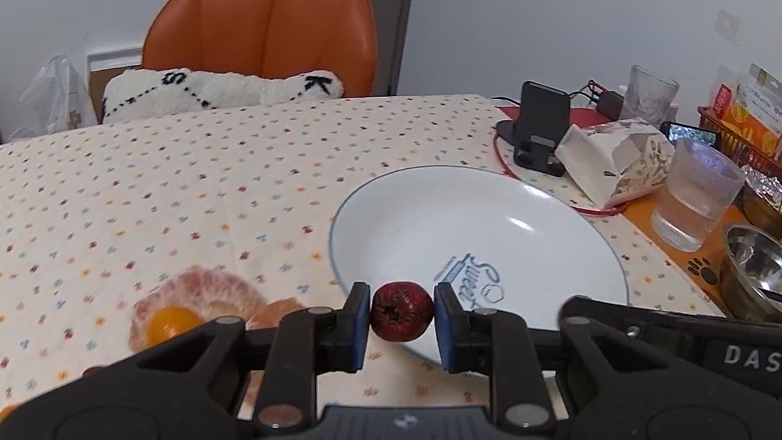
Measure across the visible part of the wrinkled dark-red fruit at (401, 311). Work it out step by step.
Actual span ~ 2.1 cm
Opposite edges: (401, 281), (401, 341)
Span in the image = 341 - 281 = 60 px
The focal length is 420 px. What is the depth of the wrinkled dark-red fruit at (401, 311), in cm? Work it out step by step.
Depth = focal length * actual span / span in the image = 420 * 2.1 / 60 = 14.7 cm
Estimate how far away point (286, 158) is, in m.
0.398
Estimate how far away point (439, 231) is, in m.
0.324
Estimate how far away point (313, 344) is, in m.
0.088
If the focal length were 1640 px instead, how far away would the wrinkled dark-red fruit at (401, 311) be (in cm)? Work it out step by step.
Depth = focal length * actual span / span in the image = 1640 * 2.1 / 60 = 57.4 cm
